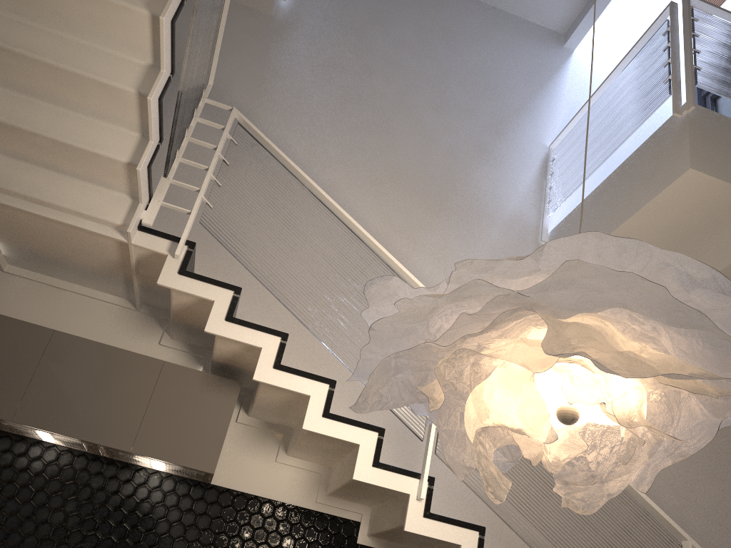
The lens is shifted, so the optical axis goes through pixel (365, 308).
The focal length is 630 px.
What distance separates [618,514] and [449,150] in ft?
10.2

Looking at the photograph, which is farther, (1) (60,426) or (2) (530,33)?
(2) (530,33)

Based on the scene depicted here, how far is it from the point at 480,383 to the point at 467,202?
3.55m

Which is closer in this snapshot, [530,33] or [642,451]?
[642,451]

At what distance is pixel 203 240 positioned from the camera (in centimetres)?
428

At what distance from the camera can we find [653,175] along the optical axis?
12.7 ft

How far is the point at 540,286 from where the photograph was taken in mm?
1161

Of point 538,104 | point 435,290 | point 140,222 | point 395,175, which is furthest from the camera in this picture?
point 538,104

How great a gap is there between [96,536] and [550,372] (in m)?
2.88

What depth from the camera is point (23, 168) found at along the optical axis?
10.2ft

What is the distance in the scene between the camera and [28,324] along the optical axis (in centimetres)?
341

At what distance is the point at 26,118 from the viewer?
290 cm

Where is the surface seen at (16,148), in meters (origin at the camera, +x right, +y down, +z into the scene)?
(-1.67, -0.77, 3.03)

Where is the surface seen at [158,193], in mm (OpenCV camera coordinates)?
(-1072, -599, 3269)

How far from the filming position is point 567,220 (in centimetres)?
485

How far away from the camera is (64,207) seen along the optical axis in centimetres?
310

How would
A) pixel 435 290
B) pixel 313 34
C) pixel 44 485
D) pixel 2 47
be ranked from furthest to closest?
pixel 313 34, pixel 44 485, pixel 2 47, pixel 435 290

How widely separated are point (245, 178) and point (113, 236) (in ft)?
2.49

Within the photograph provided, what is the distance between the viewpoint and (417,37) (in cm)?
564

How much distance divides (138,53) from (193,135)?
1819 mm

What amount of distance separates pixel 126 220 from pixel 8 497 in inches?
63.8

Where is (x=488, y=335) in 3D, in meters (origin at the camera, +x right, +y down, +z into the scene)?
(0.29, 0.06, 1.49)

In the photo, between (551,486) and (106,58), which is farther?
(551,486)
